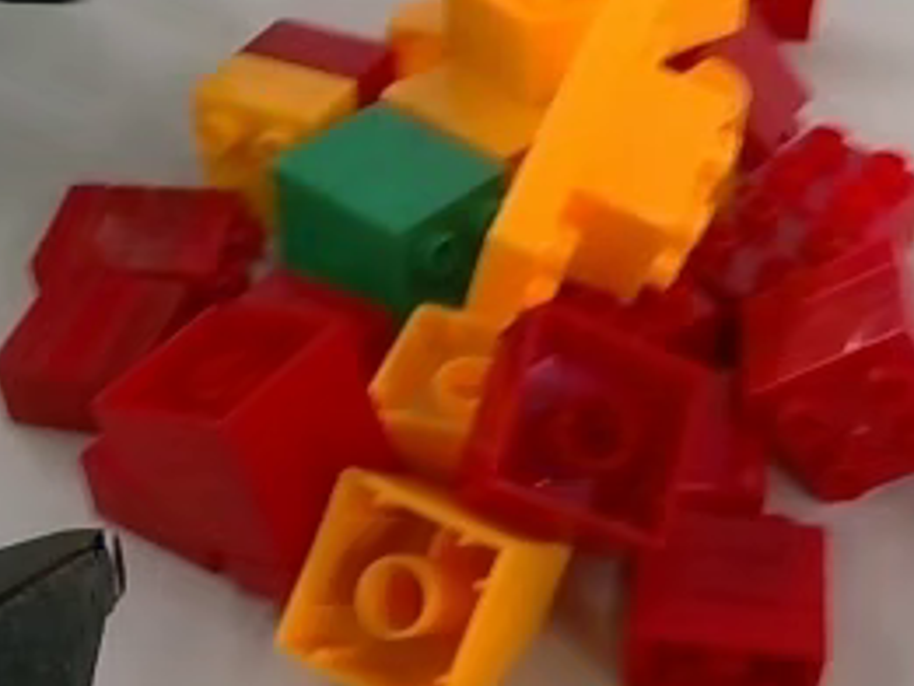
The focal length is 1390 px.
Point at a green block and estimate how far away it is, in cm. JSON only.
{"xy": [386, 201], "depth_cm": 25.3}
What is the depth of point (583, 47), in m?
0.246
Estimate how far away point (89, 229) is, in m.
0.270
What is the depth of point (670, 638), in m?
0.204
